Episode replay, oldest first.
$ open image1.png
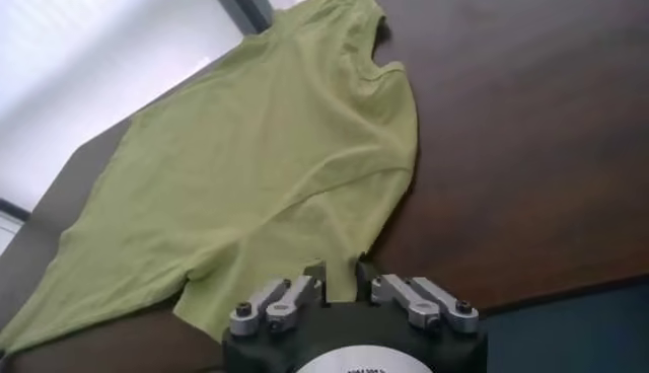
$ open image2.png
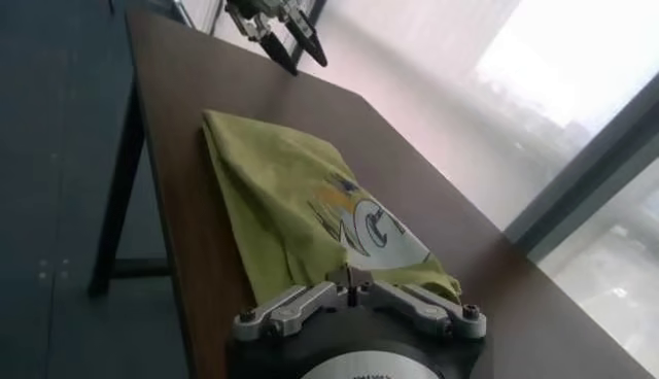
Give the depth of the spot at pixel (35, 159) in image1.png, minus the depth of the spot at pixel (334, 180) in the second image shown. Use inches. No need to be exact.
24
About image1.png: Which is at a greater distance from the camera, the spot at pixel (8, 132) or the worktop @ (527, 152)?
spot at pixel (8, 132)
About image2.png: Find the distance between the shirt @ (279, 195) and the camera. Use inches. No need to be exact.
14
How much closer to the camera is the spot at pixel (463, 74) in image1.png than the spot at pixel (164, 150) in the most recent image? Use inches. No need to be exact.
2
